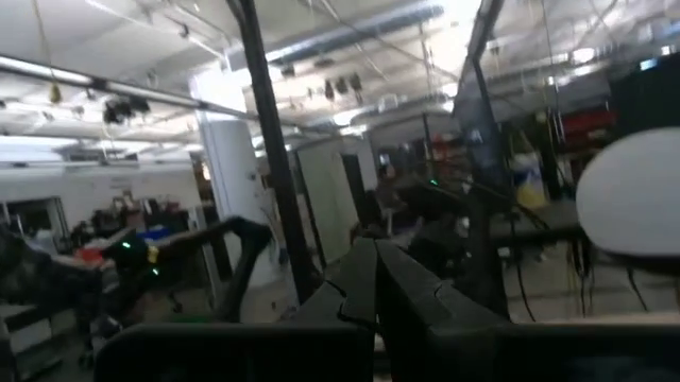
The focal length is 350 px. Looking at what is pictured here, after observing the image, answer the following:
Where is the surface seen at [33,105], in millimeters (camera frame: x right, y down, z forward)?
(-3308, -951, 3685)

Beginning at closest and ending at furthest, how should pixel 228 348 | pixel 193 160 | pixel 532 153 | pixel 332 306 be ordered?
1. pixel 228 348
2. pixel 332 306
3. pixel 532 153
4. pixel 193 160

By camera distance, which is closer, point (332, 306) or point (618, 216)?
point (332, 306)

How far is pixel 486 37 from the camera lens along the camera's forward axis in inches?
139.86

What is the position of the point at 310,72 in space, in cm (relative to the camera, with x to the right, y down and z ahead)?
(-37.8, -153.7, 437.5)

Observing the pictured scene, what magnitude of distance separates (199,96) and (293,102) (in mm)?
1166

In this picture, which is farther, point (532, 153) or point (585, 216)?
point (532, 153)

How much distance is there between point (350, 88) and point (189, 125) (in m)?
2.222

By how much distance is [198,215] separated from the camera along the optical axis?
464.2 cm

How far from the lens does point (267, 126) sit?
0.746 meters

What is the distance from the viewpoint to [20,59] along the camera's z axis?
2989mm

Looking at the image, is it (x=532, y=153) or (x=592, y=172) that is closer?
(x=592, y=172)

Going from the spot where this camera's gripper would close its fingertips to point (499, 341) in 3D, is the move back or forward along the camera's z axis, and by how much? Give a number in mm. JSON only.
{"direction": "back", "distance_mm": 72}

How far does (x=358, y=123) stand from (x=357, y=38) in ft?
3.719

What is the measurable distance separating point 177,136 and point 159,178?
2.164ft

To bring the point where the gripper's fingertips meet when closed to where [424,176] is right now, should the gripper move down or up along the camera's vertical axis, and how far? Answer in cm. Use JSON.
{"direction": "up", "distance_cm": 4.4}

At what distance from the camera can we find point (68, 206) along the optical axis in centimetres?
416.3

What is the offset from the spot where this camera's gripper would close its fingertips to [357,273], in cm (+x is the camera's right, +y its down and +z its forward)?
(-0.7, 0.0, -2.9)

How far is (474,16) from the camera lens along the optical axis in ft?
12.453

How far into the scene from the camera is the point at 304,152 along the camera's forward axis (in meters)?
4.842

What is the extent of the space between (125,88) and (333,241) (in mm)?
3038

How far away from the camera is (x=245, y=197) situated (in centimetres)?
459.6

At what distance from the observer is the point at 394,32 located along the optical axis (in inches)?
158.33

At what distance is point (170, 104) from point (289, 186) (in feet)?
12.617

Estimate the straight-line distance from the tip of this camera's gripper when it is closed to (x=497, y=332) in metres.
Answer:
0.072

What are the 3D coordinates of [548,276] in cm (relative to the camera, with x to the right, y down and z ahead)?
(192.1, 76.4, 316.3)

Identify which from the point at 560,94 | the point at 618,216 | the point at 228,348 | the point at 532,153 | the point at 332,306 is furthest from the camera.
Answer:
the point at 560,94
